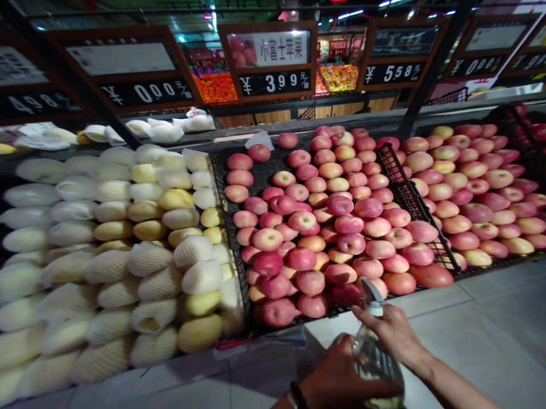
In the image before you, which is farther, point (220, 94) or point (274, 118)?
point (274, 118)

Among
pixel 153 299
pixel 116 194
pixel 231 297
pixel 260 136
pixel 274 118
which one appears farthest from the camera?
pixel 274 118

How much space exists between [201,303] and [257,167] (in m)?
0.519

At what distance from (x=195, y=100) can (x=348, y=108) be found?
10.300ft

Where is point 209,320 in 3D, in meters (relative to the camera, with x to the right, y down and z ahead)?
(-0.142, 0.352, 0.422)

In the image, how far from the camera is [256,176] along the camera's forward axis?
637 millimetres

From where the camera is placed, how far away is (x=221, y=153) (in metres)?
0.692

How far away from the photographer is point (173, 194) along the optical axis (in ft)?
1.788

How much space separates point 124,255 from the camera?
45.4 centimetres

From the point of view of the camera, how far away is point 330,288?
0.453 meters

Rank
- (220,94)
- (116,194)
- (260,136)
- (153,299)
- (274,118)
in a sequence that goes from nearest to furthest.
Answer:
(153,299)
(116,194)
(260,136)
(220,94)
(274,118)

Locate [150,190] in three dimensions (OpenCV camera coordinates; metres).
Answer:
(-0.351, -0.052, 0.568)

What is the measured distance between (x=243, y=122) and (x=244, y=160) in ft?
8.169

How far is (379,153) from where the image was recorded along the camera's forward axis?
59.1 centimetres

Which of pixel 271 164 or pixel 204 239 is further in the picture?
pixel 271 164

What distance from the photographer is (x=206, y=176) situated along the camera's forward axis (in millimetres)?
560

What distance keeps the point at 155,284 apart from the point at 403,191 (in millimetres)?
752

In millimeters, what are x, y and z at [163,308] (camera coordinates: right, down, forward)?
(-234, 300, 414)

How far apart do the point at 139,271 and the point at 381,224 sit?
1.996ft

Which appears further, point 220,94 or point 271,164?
point 220,94

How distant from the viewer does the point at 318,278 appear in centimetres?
43.2

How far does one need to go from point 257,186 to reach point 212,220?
20.9cm

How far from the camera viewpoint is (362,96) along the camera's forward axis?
2.538 metres
